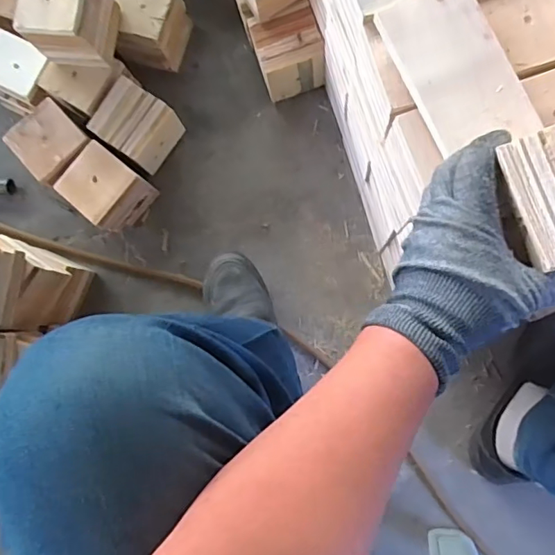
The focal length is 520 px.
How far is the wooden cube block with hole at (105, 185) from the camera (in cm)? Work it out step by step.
Edges: (71, 162), (139, 218)
True size ~ 13.2 cm
Apparent size = sqrt((139 - 71)**2 + (218 - 162)**2) = 88 px
Depth = focal length * true size / apparent size = 520 * 13.2 / 88 = 78.0 cm
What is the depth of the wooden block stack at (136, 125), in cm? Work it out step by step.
Edges: (103, 100), (173, 149)
True size ~ 12.9 cm
Apparent size = sqrt((173 - 103)**2 + (149 - 100)**2) = 85 px
Depth = focal length * true size / apparent size = 520 * 12.9 / 85 = 78.9 cm
